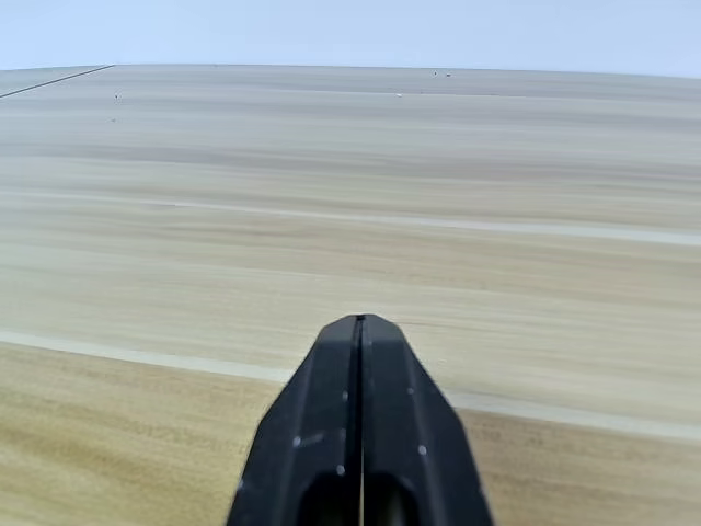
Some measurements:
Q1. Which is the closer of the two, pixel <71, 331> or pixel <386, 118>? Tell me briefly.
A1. Looking at pixel <71, 331> and pixel <386, 118>, what sits nearer the lens is pixel <71, 331>.

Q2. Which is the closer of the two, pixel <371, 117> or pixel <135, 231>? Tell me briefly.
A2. Looking at pixel <371, 117> and pixel <135, 231>, what sits nearer the lens is pixel <135, 231>.

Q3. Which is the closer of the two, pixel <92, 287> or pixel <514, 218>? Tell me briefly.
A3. Looking at pixel <92, 287> and pixel <514, 218>, what sits nearer the lens is pixel <92, 287>.

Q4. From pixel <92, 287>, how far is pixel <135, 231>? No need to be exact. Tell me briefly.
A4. The Euclidean distance from pixel <92, 287> to pixel <135, 231> measures 5 centimeters.

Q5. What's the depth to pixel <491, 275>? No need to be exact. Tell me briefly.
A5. From the viewpoint of this photo, pixel <491, 275> is 17 centimeters away.

